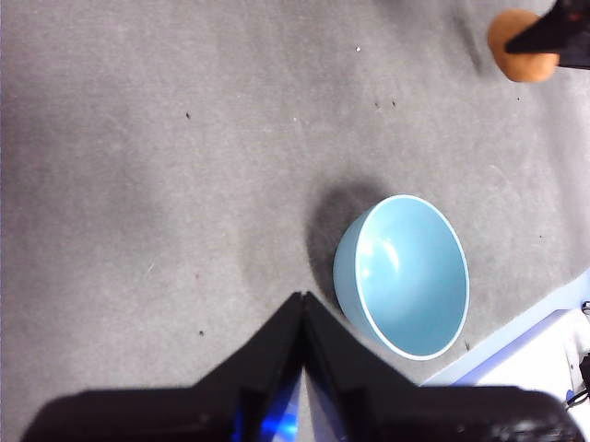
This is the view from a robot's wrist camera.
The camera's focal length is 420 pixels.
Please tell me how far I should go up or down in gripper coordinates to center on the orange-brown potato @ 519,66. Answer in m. Move the gripper 0.069 meters up.
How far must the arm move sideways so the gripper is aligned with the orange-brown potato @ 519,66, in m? Maybe 0.222 meters to the right.
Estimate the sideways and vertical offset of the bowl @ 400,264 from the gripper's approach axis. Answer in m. You'd move 0.085 meters to the right and 0.092 meters down.
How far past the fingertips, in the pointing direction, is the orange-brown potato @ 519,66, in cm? 35.6 centimeters from the fingertips.
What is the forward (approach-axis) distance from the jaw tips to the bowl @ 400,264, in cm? About 22.2 centimeters along the axis.
